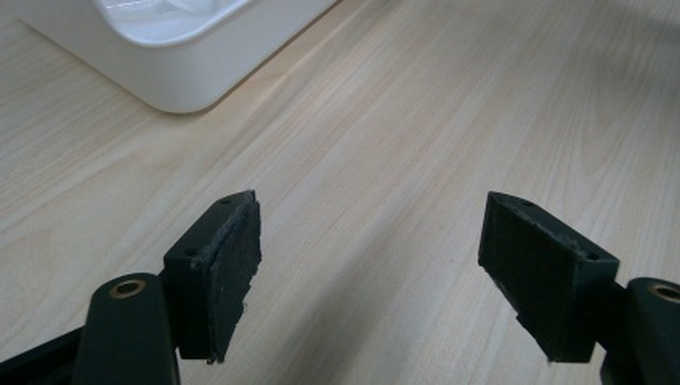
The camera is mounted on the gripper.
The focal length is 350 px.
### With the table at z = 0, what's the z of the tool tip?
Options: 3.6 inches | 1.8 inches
1.8 inches

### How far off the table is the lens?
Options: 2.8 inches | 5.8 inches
5.8 inches

